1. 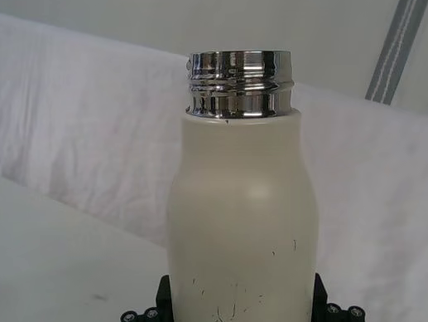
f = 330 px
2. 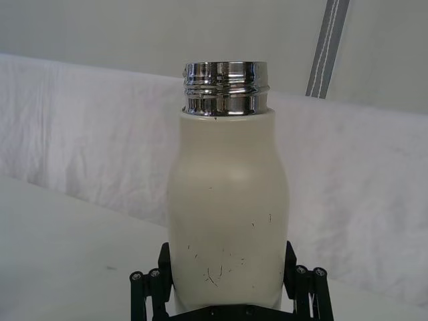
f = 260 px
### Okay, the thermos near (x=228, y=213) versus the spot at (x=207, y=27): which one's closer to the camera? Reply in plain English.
The thermos near (x=228, y=213) is closest.

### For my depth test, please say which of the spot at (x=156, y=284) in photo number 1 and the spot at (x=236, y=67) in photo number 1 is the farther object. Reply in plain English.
I think the spot at (x=156, y=284) in photo number 1.

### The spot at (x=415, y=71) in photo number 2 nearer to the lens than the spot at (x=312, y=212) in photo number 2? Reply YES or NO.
NO

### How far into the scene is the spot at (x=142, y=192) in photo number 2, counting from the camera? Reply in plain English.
About 0.636 m from the camera.

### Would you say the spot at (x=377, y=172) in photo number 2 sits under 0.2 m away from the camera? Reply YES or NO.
NO

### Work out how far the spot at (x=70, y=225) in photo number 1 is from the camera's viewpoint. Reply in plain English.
Depth: 0.541 m.

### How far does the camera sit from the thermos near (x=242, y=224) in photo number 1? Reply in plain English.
It's 0.120 m away.

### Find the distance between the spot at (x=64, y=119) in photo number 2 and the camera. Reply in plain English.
Maybe 0.670 m.

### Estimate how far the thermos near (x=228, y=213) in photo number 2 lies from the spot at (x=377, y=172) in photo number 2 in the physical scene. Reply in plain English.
Best guess: 0.461 m.

